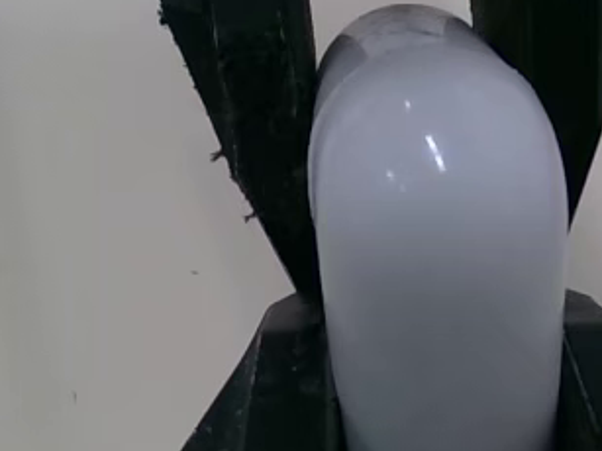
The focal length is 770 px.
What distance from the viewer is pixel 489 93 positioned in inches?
2.48

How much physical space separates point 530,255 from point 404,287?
0.035ft

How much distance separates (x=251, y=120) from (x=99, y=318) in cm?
14.2

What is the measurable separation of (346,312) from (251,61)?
0.026 m

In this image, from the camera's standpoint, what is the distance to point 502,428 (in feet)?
0.211

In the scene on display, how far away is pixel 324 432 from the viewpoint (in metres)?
0.063

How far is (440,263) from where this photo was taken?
2.36 inches

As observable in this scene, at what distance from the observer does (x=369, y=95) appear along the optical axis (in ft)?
0.211

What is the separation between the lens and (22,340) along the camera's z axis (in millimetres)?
200

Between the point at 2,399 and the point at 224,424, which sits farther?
the point at 2,399

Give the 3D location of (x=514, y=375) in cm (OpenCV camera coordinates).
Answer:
(1.8, 1.3, 6.3)

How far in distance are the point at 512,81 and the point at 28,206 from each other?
0.614 ft

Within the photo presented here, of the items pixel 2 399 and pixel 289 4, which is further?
pixel 2 399

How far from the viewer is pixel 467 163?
0.060 m

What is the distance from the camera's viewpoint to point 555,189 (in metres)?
0.063

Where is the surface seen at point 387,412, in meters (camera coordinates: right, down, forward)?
(0.007, 0.016, 0.065)

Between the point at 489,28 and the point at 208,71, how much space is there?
0.035 metres

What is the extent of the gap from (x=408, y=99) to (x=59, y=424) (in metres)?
0.153

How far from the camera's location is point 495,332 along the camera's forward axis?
61 mm

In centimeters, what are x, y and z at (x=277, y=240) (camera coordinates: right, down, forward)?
(-0.2, 0.1, 7.9)

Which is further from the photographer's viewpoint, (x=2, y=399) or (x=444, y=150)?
(x=2, y=399)
